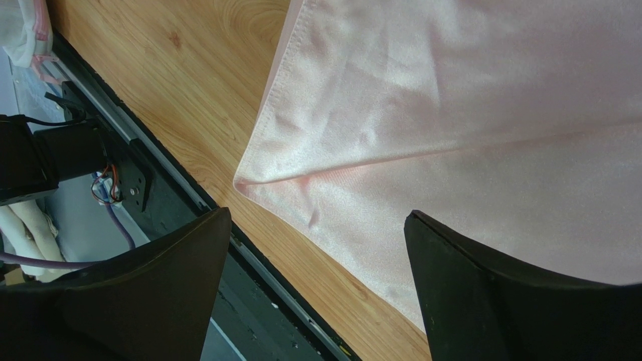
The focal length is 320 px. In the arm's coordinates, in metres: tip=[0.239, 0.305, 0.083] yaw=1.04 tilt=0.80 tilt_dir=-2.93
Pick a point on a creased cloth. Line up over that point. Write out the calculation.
Creased cloth: pixel (467, 113)
Going straight down, the gripper lands at: (379, 177)
Error right in the picture ≈ 0.046 m
Error up in the picture ≈ 0.043 m
Picture right, in the arm's axes = (cos(yaw), sin(yaw)) = (cos(1.04), sin(1.04)) = (0.506, 0.862)
Picture up, in the arm's axes = (-sin(yaw), cos(yaw)) = (-0.862, 0.506)
Move = error right × picture right + error up × picture up = 0.046 × (0.506, 0.862) + 0.043 × (-0.862, 0.506) = (-0.014, 0.061) m
Target = tip + move = (0.239, 0.305) + (-0.014, 0.061) = (0.225, 0.366) m
Distance to move = √((-0.014)² + 0.061²) = 0.063 m
Lined up to begin with (within 0.02 m)? 0.063 ≥ 0.02, so no
